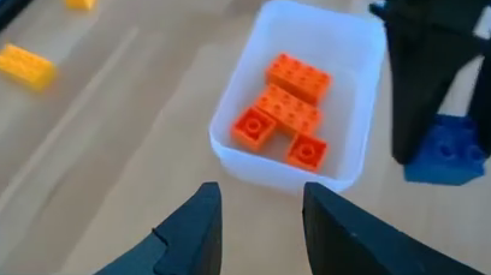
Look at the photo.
Question: Swiping on a touchscreen showing this image from the blue block @ (449, 162) straight over to the small yellow block @ (31, 69), would the swipe go right or left?
Answer: left

Question: A time-of-flight sensor at the camera times light round trips. Which gives the shorter round trip: the small yellow block @ (31, 69) or the blue block @ (449, 162)?
Answer: the blue block

Question: If the photo were cut along a vertical line running between the small yellow block @ (31, 69) and the blue block @ (449, 162), which piece would hold the small yellow block @ (31, 69), the left or right one?
Answer: left

Question: If the blue block @ (449, 162) and the small yellow block @ (31, 69) swapped places, would the blue block @ (449, 162) look bigger to the camera afterward?
Answer: no

